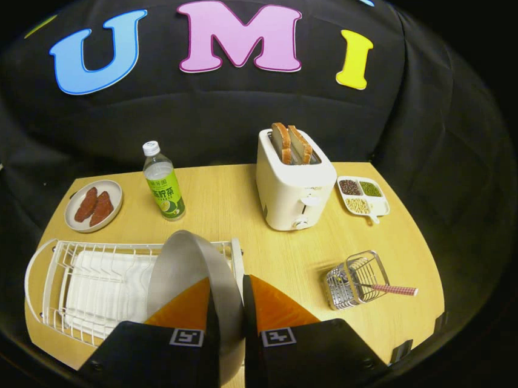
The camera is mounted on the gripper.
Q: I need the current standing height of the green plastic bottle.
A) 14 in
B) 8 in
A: B)
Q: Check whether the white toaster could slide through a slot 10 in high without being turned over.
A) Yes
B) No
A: A)
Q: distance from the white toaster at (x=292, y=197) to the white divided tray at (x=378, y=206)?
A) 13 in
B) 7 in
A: A)
